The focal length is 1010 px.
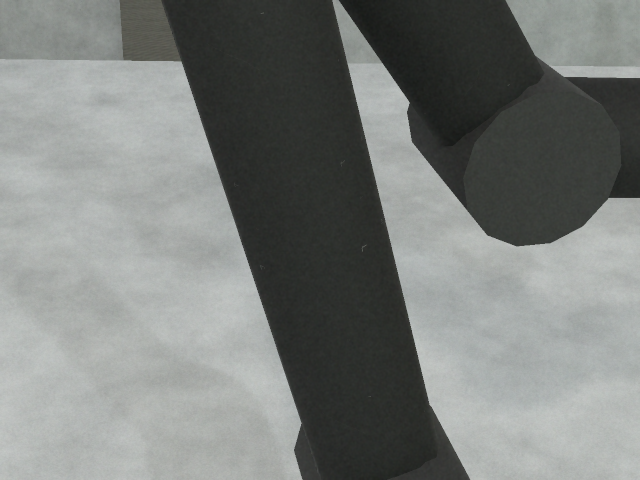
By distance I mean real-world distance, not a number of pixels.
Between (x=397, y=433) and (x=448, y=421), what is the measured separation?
24.9 centimetres

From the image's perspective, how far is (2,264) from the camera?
2.213 feet

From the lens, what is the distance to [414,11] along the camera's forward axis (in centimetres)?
26.9

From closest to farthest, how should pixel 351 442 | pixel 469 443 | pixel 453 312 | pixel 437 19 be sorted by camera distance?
pixel 437 19 < pixel 351 442 < pixel 469 443 < pixel 453 312

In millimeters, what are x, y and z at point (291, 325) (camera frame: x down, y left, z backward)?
(24, 8, -277)

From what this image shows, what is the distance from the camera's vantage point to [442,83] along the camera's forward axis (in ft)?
0.949

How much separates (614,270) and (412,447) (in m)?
0.428

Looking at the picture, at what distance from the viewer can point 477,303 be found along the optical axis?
2.127 feet

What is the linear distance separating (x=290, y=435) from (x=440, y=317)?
0.150 m

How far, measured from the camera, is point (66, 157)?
835mm

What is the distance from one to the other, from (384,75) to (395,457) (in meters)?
0.783

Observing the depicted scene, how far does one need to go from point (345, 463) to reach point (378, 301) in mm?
57

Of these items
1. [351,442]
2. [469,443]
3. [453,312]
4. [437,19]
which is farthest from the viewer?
[453,312]

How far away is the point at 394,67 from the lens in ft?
0.959

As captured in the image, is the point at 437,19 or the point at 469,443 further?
the point at 469,443

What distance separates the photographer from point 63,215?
2.432ft

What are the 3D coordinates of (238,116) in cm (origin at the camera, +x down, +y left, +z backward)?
(-3.0, 2.0, -24.3)

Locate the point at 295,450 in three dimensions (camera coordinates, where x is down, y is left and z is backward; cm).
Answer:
(7.4, 0.9, -35.2)

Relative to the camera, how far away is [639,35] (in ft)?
6.633

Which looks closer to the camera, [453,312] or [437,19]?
[437,19]

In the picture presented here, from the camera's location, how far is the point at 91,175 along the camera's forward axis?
80.5cm

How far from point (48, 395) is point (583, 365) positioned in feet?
1.003

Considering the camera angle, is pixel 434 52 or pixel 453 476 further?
pixel 453 476
